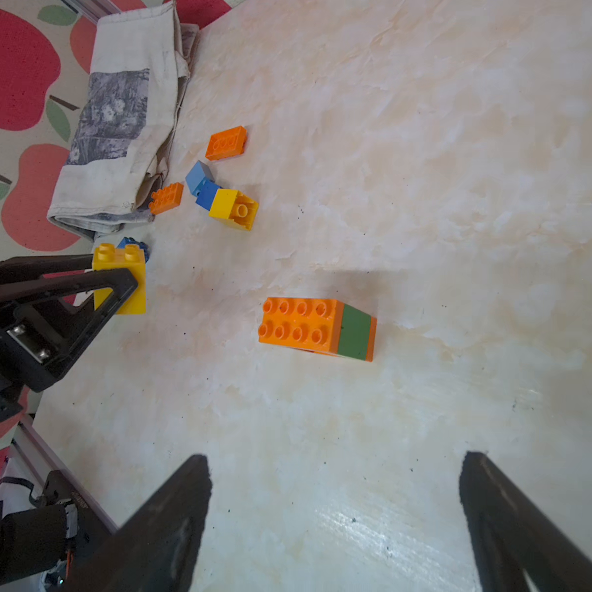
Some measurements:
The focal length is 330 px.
end effector lateral offset to the joined block at <232, 210>: left by 11 centimeters
TCP correction for the orange brick at <226, 144>: left by 14 centimeters, then up by 5 centimeters
lateral correction for the green brick at <353, 331>: right
measured depth of the orange brick at <226, 144>: 43 centimeters
distance from camera to the joined block at <232, 210>: 36 centimeters
forward reach from the gripper tips to the green brick at <353, 331>: 13 centimeters
